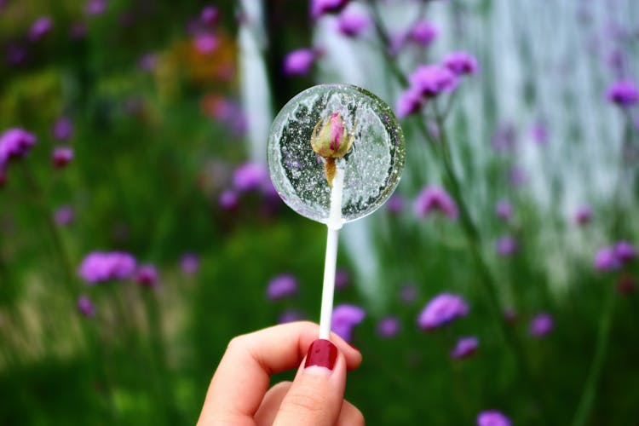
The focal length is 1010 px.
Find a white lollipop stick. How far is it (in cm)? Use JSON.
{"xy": [331, 254], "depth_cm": 37.4}
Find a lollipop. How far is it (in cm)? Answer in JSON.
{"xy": [335, 163], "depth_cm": 38.8}
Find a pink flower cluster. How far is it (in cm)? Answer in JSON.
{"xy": [434, 81], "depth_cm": 52.8}
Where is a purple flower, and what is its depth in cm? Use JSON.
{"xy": [106, 267], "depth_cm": 67.2}
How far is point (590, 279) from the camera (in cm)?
91.5
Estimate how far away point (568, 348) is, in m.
0.845
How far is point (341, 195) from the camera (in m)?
0.388
